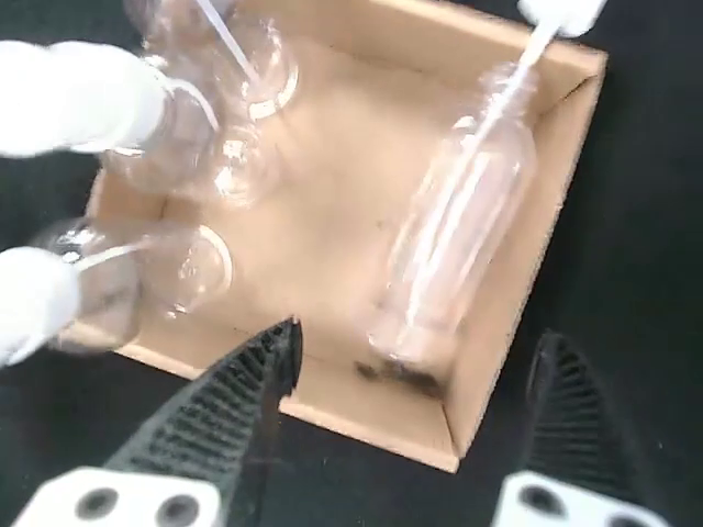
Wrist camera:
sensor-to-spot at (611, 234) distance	9 inches.
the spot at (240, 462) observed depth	3 inches.
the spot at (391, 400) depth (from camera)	9 inches.
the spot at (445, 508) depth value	9 inches.
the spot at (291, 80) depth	9 inches.
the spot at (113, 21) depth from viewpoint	9 inches.
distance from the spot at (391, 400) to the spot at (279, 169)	5 inches.
